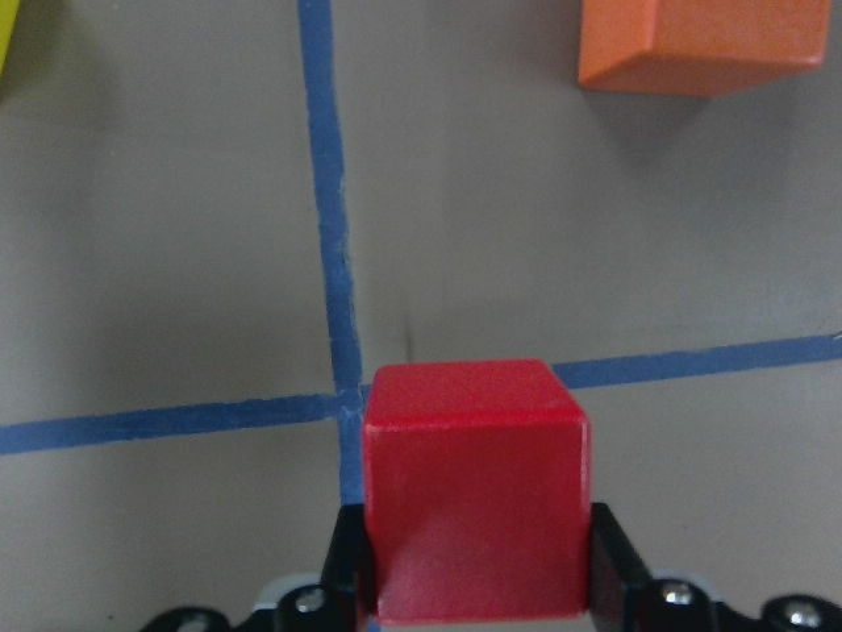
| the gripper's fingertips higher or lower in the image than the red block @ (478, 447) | lower |
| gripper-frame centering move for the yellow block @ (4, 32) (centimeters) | left 13 / up 13 |
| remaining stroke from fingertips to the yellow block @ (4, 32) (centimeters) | 2 |
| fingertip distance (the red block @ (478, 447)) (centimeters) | 4 |
